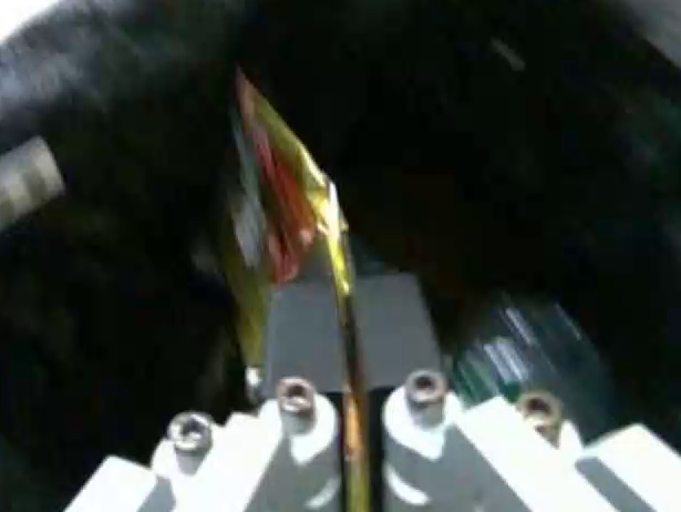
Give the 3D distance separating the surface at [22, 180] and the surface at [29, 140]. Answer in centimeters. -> 1.0 centimeters
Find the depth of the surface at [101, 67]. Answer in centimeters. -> 16.9 centimeters
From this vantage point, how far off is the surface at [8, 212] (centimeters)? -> 16.1 centimeters
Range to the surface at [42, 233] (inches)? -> 7.2 inches
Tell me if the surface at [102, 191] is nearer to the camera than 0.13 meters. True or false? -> False
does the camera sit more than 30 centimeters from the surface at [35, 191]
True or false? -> False
